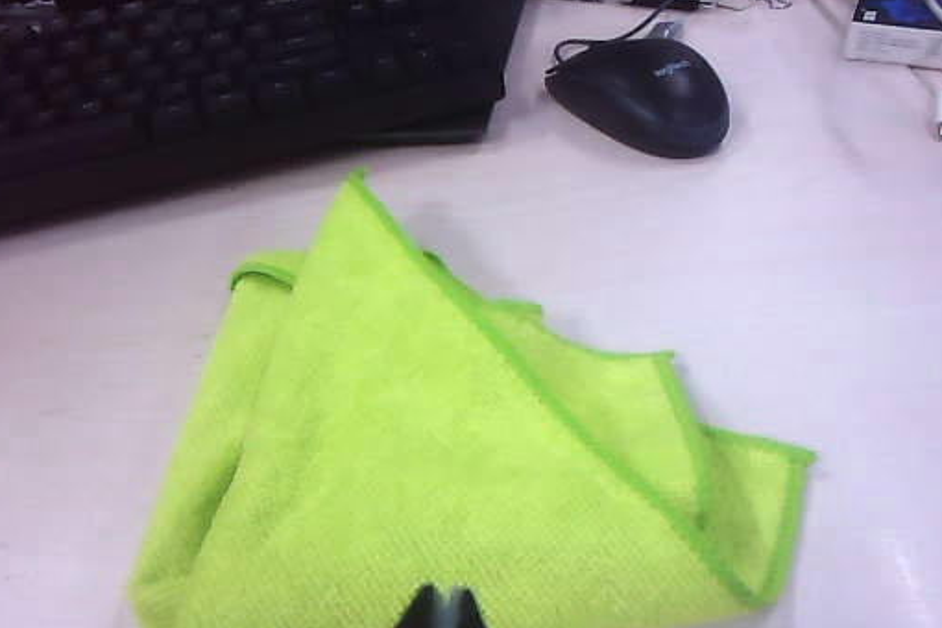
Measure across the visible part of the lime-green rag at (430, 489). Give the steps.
Actual size ≈ 18.4 cm
Opposite edges: (192, 407), (761, 603)
Apparent size = sqrt((761 - 192)^2 + (603 - 407)^2) = 602 px
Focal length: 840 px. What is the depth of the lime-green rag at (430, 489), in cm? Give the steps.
Distance = focal length * actual size / apparent size = 840 * 18.4 / 602 = 25.7 cm
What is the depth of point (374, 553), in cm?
20.7
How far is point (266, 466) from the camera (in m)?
0.233
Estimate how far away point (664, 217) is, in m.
0.363
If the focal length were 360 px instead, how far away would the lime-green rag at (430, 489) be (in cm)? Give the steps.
Distance = focal length * actual size / apparent size = 360 * 18.4 / 602 = 11.0 cm
